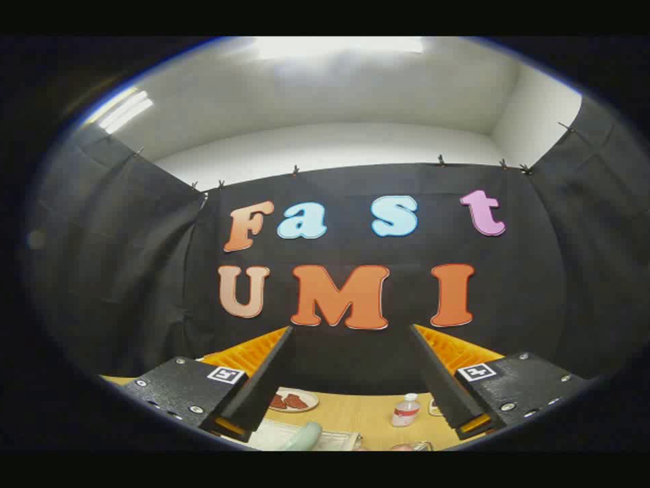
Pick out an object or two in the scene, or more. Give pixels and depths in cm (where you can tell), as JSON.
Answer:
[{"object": "red label", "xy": [405, 413]}, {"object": "small round plate", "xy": [293, 401], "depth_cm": 45.1}, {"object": "wooden table", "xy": [359, 413], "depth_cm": 39.3}]

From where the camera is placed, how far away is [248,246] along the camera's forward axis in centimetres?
82.4

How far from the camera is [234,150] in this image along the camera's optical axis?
5.387 ft

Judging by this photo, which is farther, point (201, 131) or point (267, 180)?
point (201, 131)

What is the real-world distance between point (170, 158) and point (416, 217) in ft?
8.073

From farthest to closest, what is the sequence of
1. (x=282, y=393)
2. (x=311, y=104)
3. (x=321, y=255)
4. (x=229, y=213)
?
(x=311, y=104)
(x=229, y=213)
(x=321, y=255)
(x=282, y=393)

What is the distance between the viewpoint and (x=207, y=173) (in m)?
1.617

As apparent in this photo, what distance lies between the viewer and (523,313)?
49.2cm

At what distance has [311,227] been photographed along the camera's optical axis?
0.769m

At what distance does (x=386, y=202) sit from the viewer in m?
0.720

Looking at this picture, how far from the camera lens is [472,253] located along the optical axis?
1.977 feet

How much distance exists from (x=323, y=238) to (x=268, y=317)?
364 millimetres

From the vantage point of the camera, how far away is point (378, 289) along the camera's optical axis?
0.642 m

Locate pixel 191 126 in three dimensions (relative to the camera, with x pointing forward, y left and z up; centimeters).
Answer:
(150.6, 126.9, 125.7)

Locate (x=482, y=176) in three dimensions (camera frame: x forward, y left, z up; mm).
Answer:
(667, -601, 312)

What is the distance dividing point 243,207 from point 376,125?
4.478 ft

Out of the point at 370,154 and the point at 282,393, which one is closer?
the point at 282,393

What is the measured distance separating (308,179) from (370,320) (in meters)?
0.624
